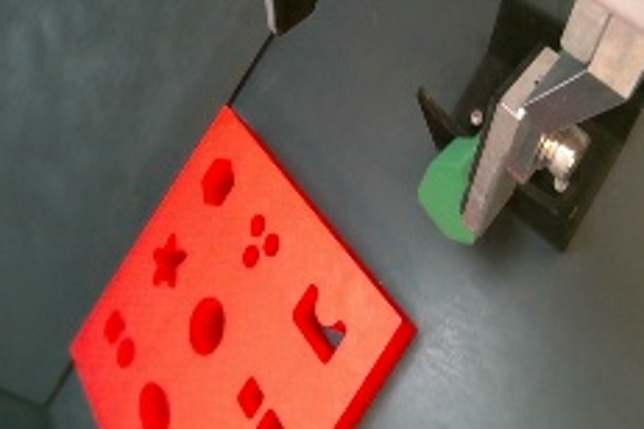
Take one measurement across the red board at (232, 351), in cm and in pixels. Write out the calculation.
Actual size ~ 24.6 cm
Edge pixels: (116, 276), (350, 428)
Size in the image = sqrt((350 - 116)**2 + (428 - 276)**2) = 279 px
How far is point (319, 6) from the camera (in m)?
0.466
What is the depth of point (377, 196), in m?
0.389
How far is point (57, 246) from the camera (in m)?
0.445
